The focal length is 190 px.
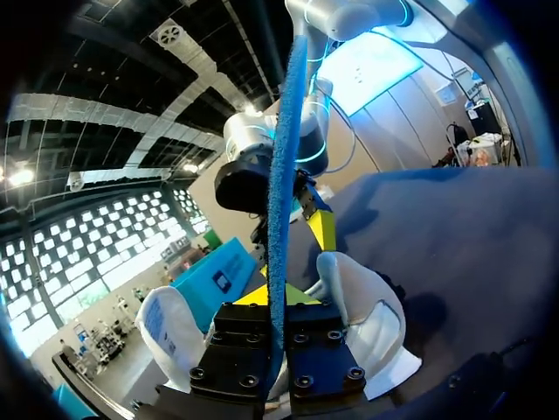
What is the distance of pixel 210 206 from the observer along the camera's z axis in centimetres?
261.5

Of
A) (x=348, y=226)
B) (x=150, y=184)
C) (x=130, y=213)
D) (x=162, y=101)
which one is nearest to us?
(x=348, y=226)

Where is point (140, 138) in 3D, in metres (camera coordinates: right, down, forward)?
(-5.066, -2.782, 4.968)

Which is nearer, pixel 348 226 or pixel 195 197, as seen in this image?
pixel 348 226

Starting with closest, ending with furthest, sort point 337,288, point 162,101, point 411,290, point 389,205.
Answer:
1. point 337,288
2. point 411,290
3. point 389,205
4. point 162,101

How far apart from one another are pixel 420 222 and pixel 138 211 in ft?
29.409

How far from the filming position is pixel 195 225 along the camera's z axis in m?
7.479

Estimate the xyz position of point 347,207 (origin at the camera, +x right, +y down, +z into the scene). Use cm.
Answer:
(23.5, -2.3, 59.8)

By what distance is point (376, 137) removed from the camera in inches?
71.47

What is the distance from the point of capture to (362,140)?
1858 millimetres

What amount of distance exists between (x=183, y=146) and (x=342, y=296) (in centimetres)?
884.2

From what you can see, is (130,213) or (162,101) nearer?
(162,101)

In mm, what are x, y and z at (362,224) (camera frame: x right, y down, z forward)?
(200, 24, 408)

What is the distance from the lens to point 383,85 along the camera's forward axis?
3.961 ft

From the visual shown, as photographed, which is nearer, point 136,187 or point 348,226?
point 348,226

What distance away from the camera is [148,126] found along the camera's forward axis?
474.6 centimetres

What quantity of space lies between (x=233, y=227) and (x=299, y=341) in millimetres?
2630

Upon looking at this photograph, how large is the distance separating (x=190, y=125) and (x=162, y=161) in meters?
2.345

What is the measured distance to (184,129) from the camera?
6.157 meters

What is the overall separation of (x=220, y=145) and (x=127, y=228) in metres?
5.546

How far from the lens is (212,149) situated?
773.3 cm

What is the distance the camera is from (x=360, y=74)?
1.271 metres

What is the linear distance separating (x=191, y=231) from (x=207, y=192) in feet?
18.618
